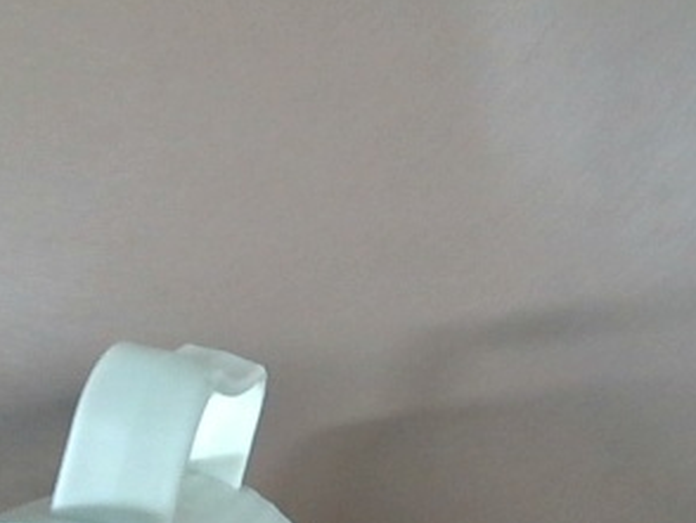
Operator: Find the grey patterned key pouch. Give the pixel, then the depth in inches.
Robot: I can't answer that: there isn't a grey patterned key pouch in the photo.
Operator: Give a pixel on a small handle, and its distance along the optical axis in inches.
Robot: 155,424, 5.7in
